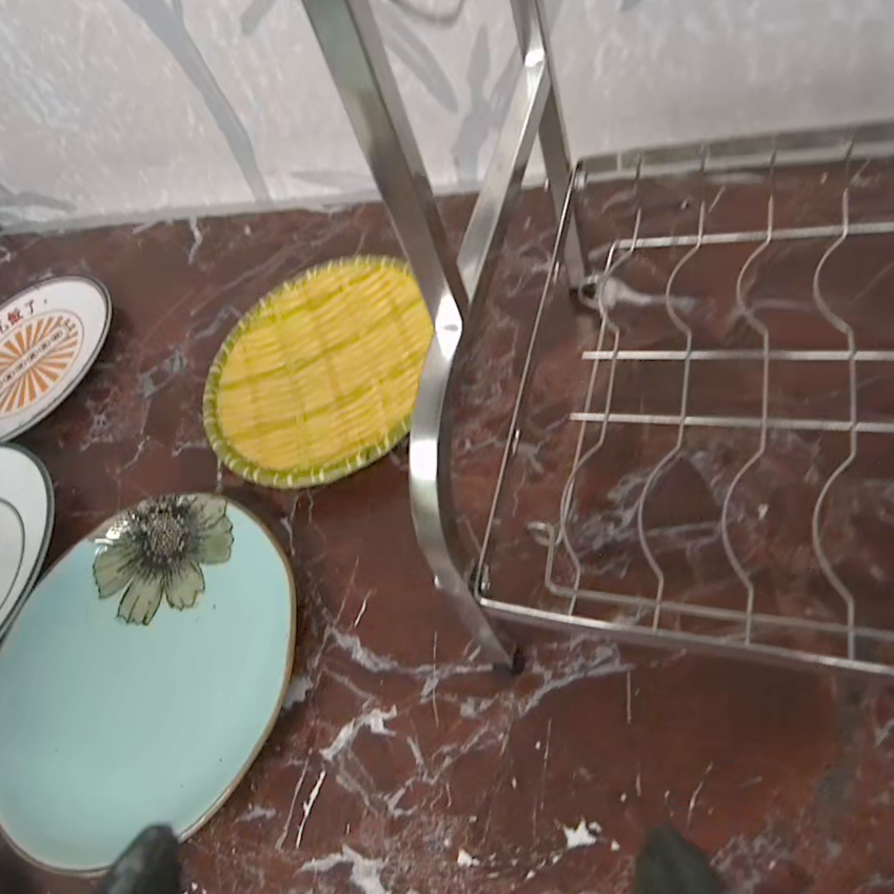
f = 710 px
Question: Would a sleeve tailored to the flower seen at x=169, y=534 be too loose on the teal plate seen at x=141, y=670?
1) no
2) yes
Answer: 1

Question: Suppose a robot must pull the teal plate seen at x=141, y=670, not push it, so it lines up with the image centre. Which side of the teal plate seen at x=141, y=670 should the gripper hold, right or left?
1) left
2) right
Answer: 2

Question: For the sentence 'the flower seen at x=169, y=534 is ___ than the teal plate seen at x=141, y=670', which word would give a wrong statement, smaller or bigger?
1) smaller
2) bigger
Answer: 2

